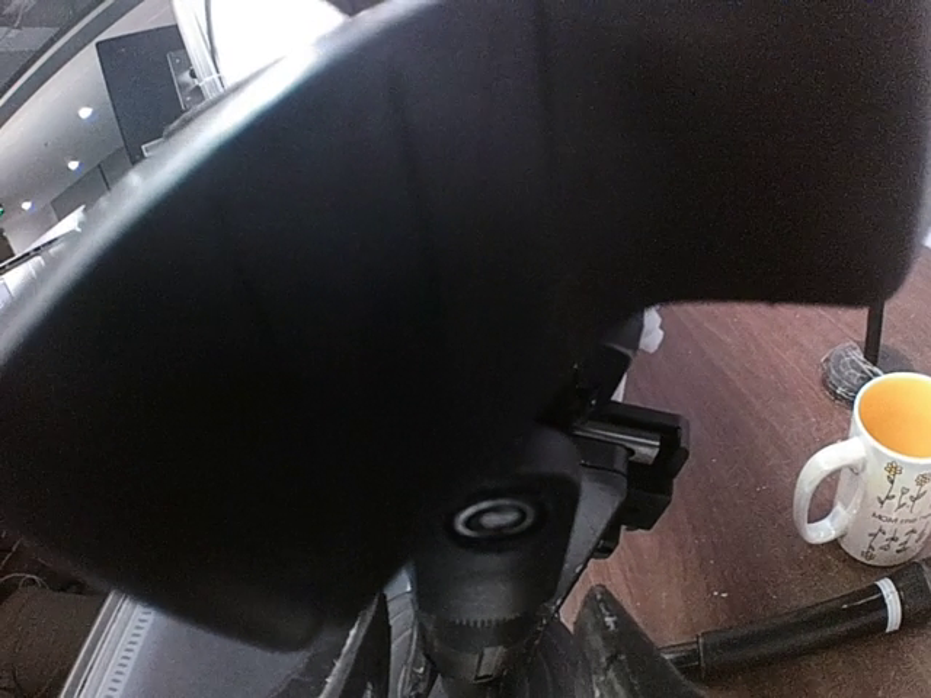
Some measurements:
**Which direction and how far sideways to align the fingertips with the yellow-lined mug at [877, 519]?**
Right by 0.265 meters.

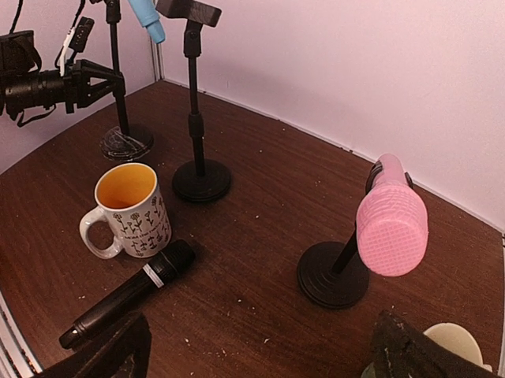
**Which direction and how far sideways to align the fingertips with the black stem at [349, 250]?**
Right by 0.113 meters.

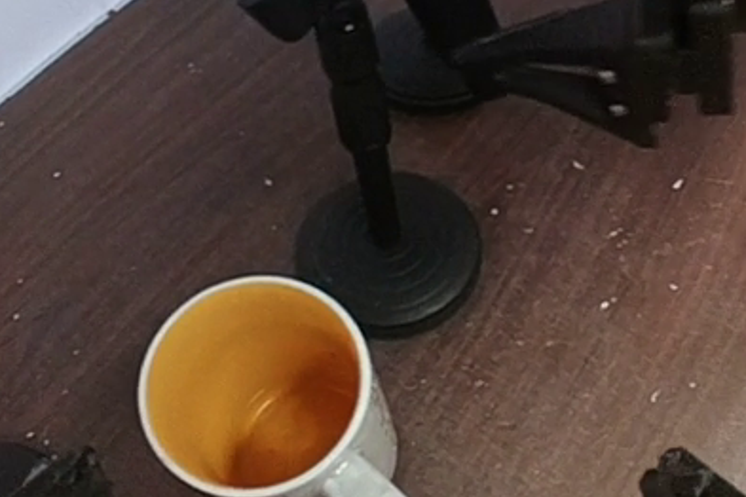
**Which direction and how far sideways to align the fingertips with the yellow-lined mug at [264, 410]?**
Left by 0.058 meters.

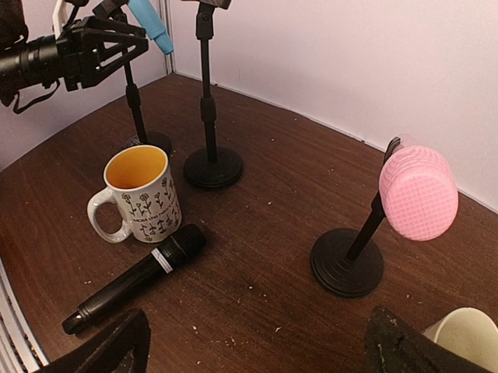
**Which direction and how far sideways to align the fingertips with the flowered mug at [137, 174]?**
Left by 0.170 meters.

